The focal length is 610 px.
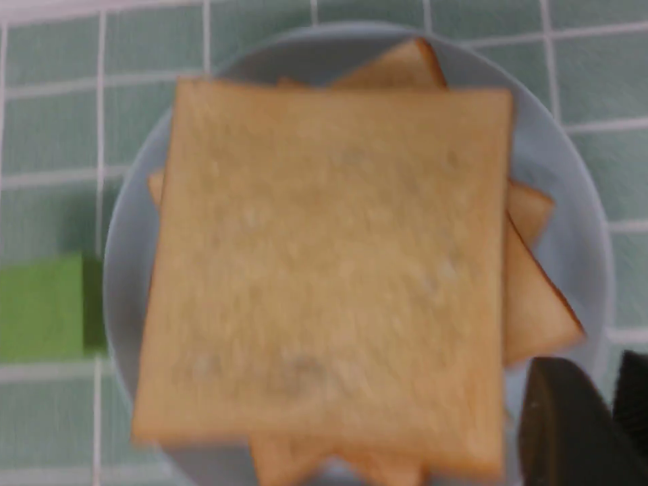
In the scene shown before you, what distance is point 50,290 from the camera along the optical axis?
9.53 inches

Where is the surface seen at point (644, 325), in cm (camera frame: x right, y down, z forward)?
(12.2, 3.1, 22.7)

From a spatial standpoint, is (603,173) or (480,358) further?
(603,173)

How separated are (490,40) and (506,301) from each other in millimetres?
128

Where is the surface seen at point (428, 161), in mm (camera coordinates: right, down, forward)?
(33, -26, 192)

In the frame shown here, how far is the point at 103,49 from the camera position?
0.30 m

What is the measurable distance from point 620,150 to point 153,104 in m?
0.20

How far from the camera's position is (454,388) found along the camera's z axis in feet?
0.57

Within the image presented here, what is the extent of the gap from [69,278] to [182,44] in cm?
12.1

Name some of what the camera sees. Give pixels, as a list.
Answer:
- top slice (327, 257)

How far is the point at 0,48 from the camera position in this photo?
1.005 ft

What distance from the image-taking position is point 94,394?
0.847 feet

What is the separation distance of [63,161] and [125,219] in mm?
58

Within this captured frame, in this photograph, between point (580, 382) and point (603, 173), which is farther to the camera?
point (603, 173)

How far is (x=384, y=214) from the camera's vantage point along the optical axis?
0.19m

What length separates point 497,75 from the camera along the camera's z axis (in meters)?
0.24

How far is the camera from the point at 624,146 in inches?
9.59

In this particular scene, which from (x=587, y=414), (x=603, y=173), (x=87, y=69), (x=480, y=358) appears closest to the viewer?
(x=587, y=414)
